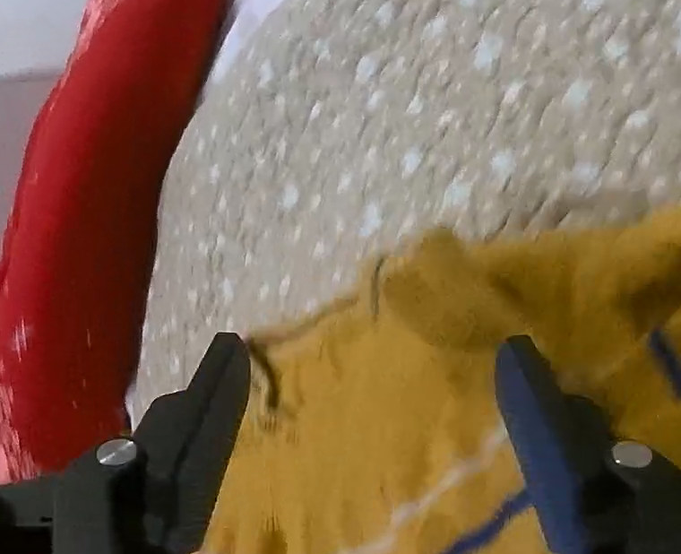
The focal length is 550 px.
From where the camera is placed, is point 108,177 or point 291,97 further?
point 108,177

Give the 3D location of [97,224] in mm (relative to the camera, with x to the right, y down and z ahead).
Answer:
(-254, -48, 535)

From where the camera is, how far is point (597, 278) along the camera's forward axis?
128mm

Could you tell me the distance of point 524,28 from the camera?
0.628ft

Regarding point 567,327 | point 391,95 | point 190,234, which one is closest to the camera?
point 567,327

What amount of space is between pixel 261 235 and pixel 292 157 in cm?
5.7

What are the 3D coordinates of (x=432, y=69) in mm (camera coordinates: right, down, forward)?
(43, -96, 241)

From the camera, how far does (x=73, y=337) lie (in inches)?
20.22

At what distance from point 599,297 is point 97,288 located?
51.4 cm

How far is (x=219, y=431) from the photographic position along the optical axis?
0.094 m

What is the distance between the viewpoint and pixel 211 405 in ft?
0.314

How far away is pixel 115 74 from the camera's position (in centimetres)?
56.2

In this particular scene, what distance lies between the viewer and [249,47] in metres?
0.415

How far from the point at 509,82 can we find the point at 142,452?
18.3 centimetres

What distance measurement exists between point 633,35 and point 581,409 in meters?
0.128

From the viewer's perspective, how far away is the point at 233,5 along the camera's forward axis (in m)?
0.642

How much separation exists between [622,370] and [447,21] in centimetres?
18.6

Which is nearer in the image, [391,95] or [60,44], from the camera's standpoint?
[391,95]

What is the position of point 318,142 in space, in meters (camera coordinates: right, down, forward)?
(-0.014, -0.082, 0.329)

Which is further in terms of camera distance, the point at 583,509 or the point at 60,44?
the point at 60,44

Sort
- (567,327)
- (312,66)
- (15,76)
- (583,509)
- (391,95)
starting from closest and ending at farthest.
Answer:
(583,509), (567,327), (391,95), (312,66), (15,76)

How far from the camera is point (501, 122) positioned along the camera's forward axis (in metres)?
0.198

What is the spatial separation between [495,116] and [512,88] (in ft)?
0.044
